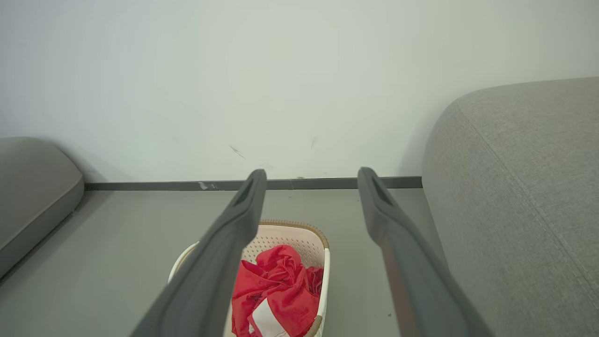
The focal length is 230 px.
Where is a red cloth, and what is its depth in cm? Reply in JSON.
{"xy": [275, 281], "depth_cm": 44.1}
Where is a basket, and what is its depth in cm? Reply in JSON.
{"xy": [296, 234], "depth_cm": 50.4}
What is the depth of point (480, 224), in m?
0.284
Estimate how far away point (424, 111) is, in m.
0.528
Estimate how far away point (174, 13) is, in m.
0.490
